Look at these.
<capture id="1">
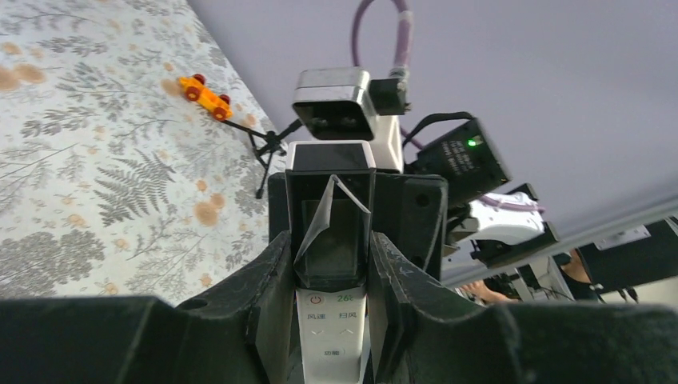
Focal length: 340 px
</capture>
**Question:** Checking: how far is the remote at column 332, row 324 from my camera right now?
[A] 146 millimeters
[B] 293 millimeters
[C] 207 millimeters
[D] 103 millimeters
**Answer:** [A]

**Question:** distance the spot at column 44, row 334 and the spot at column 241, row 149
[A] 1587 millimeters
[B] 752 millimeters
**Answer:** [B]

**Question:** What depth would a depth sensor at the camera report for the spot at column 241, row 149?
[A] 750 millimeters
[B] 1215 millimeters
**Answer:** [A]

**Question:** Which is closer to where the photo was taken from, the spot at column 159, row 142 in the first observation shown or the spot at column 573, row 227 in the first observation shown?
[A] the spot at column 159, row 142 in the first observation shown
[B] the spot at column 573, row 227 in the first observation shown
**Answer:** [A]

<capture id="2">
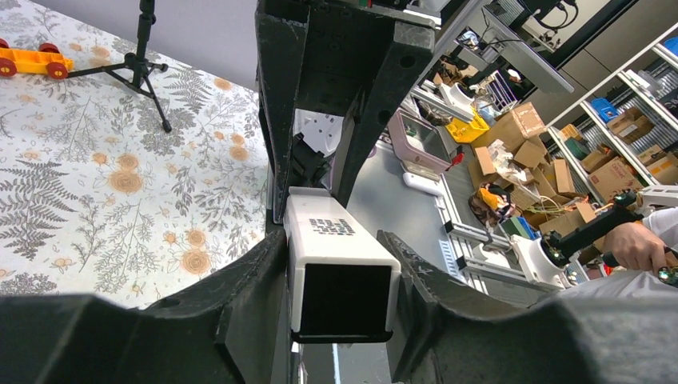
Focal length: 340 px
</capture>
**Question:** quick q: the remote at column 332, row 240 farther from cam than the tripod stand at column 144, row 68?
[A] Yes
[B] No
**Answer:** [B]

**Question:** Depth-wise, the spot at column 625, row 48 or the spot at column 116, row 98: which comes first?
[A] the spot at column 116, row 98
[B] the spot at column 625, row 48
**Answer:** [A]

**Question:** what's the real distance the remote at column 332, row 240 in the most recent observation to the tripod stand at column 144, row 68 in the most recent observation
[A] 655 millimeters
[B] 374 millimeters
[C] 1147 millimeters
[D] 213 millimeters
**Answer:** [A]

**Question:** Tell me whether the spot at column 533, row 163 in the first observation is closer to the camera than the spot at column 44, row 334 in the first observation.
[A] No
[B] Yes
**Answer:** [A]

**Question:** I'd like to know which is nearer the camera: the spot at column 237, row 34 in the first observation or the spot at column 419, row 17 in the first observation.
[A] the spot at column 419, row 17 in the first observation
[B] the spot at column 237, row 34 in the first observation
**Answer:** [A]

